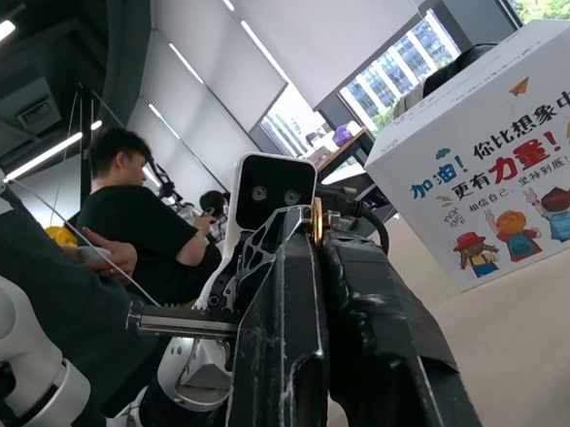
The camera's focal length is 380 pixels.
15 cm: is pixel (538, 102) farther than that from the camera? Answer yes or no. yes
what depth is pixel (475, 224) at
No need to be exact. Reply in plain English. The z-distance from the camera to pixel (475, 224) is 31 cm.
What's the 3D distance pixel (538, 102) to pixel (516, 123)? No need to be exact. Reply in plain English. Pixel (538, 102) and pixel (516, 123) sit about 2 cm from each other.
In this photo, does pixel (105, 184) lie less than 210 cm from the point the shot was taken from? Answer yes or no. yes
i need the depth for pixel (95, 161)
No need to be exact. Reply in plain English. The distance from the camera to pixel (95, 161) is 122 cm.
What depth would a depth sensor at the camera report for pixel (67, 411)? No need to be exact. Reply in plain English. The depth of pixel (67, 411) is 26 cm.
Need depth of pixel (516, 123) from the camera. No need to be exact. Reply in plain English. The image puts pixel (516, 123) at a depth of 27 cm.
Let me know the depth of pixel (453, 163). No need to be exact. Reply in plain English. The range from the camera to pixel (453, 163) is 30 cm.
